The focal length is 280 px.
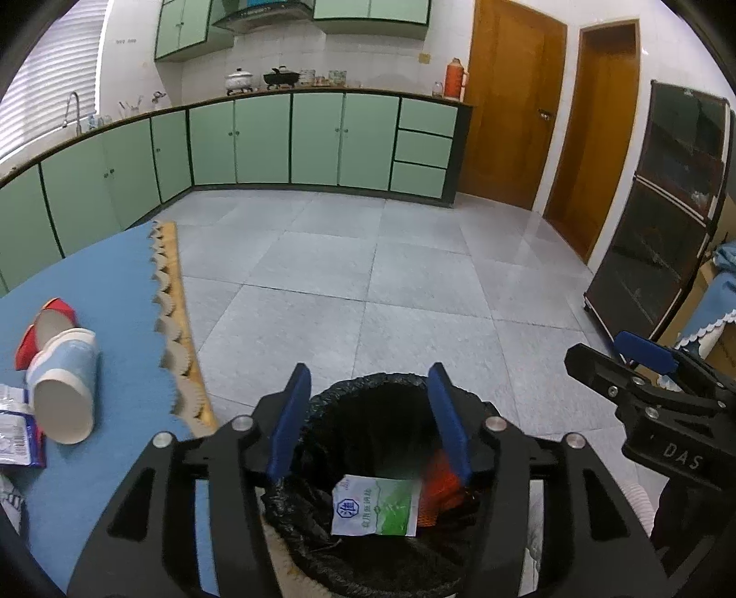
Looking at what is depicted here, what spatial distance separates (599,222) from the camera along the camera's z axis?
1.535 meters

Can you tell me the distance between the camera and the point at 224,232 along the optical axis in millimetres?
1370

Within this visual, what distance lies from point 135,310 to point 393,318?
0.843 meters

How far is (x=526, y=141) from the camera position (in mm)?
1981

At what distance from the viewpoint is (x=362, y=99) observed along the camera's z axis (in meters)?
1.483

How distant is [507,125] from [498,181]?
1.824ft

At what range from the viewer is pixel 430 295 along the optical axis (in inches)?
43.20

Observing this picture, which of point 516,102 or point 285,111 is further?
point 516,102

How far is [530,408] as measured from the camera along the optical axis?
714mm

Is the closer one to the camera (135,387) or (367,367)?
(135,387)

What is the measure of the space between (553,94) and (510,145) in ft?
2.442

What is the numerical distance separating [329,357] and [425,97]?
1.665m

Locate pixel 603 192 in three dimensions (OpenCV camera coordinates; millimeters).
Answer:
(1751, -827, 1469)

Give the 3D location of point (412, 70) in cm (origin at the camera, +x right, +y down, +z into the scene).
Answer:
(33.4, -188.6, 171.4)

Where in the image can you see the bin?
[368,396]

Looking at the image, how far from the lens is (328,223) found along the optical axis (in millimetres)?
1507

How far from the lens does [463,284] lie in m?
1.180

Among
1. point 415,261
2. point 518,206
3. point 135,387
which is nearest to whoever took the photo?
point 135,387
